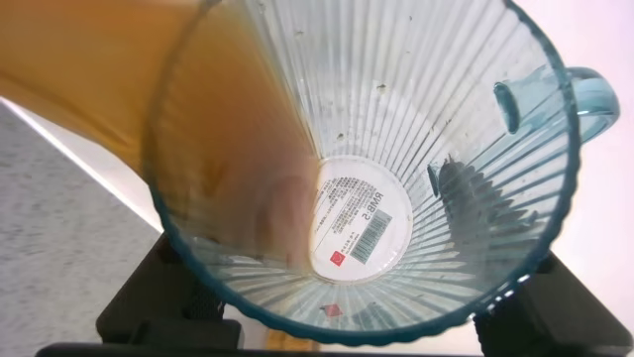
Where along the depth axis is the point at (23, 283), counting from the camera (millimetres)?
261 mm.
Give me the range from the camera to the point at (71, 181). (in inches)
11.7 in.
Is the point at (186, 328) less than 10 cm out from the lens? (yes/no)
Yes.
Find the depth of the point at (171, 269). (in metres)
0.077 m.
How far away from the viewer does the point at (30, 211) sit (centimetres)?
26.1 cm.
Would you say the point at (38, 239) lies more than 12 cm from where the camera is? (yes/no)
Yes.
